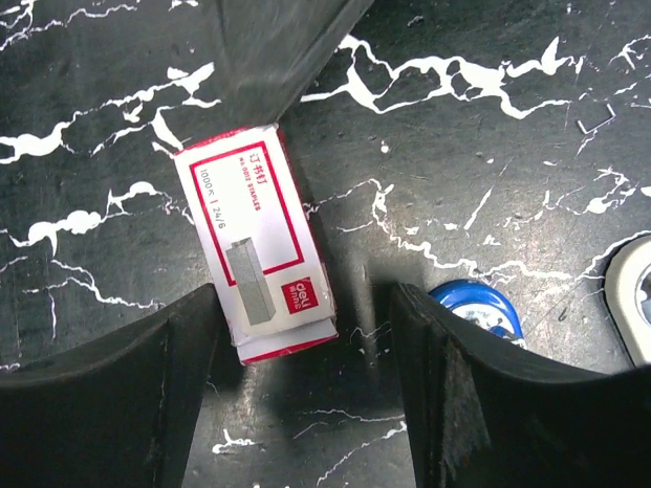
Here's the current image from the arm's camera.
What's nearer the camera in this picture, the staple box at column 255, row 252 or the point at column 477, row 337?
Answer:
point at column 477, row 337
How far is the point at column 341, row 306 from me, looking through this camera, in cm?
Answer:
15.4
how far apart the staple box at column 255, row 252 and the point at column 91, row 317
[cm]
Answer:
7.3
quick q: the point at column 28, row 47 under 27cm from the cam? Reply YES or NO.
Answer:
YES
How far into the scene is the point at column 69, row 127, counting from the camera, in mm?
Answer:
155
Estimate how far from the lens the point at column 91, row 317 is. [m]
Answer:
0.156
